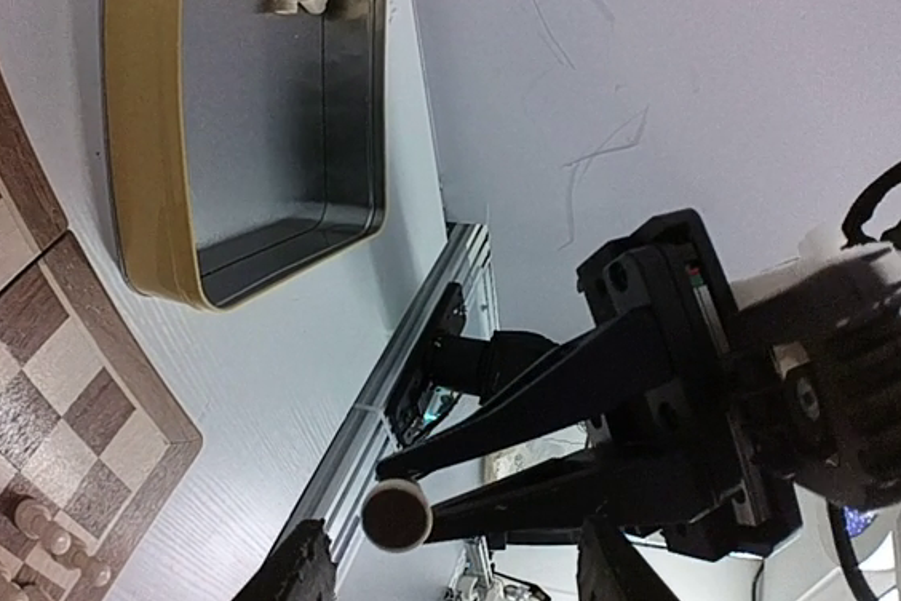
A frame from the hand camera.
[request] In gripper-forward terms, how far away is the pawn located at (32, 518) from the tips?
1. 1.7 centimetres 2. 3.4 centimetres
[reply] 2. 3.4 centimetres
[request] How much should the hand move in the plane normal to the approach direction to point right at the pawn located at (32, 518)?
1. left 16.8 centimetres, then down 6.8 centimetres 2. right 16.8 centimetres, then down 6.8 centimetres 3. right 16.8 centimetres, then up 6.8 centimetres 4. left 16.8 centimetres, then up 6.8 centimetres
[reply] 1. left 16.8 centimetres, then down 6.8 centimetres
